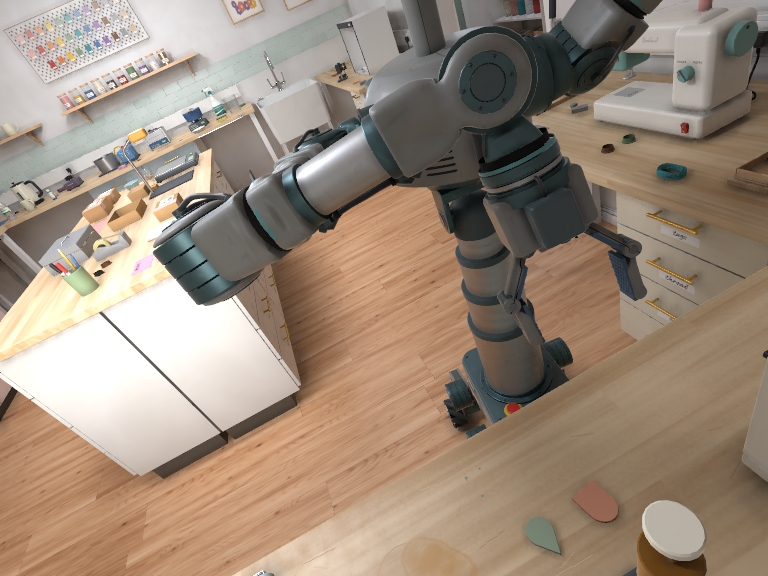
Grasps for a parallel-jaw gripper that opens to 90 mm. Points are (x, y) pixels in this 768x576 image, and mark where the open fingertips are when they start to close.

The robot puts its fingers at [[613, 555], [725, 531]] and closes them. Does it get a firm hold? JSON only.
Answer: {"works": true}

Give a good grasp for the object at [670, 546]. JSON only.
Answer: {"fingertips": [[622, 530], [725, 569]]}

